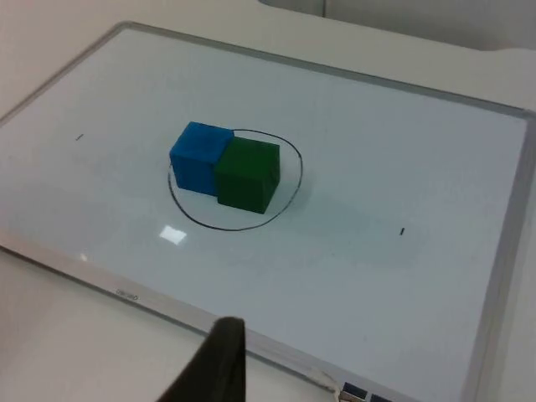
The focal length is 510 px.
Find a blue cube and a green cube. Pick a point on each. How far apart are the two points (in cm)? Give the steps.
Blue cube: at (198, 150), depth ≈ 48.1 cm
Green cube: at (246, 171), depth ≈ 46.2 cm
Offset across the image ≈ 5.1 cm
Depth offset = 48.1 - 46.2 = 1.9 cm
Distance = √(offset across the image² + depth offset²) = √(5.1² + 1.9²) = 5.4 cm
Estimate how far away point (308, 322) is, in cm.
41.4
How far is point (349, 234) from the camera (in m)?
0.47
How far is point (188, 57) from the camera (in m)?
0.69
